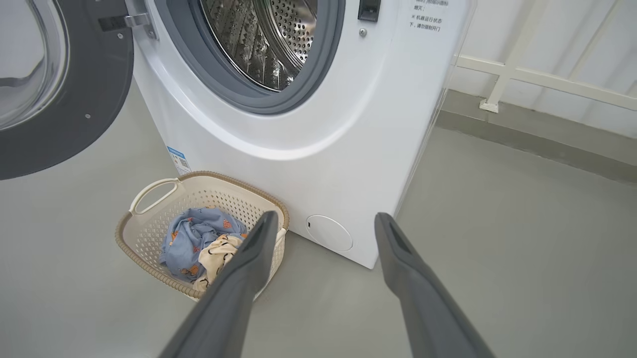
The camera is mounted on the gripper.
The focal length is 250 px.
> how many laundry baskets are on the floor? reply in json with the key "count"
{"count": 1}
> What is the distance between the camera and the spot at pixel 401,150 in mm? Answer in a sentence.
The spot at pixel 401,150 sits about 293 mm away.
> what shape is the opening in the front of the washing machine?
round
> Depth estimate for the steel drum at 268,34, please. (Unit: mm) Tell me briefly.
Maybe 528 mm.
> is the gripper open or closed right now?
it's open
